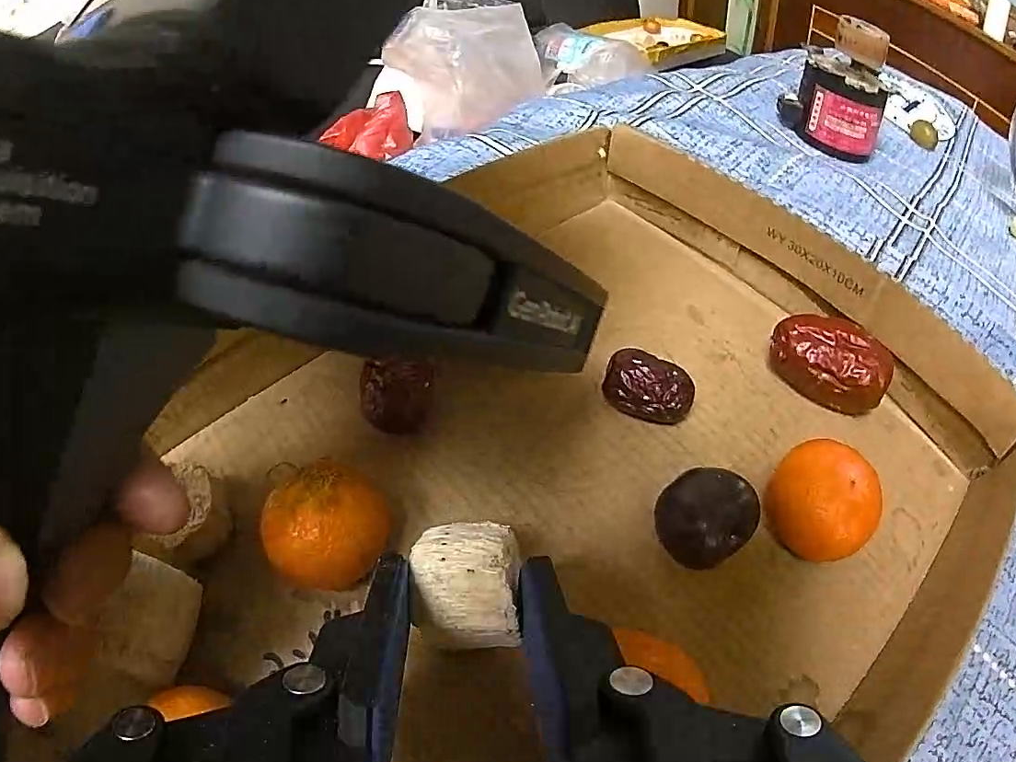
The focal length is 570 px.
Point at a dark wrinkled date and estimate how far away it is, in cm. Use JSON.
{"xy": [642, 385], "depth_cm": 15.5}
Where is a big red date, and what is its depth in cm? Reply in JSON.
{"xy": [826, 360], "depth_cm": 14.9}
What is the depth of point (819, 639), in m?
0.120
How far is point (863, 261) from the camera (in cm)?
14.8
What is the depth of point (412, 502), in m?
0.155
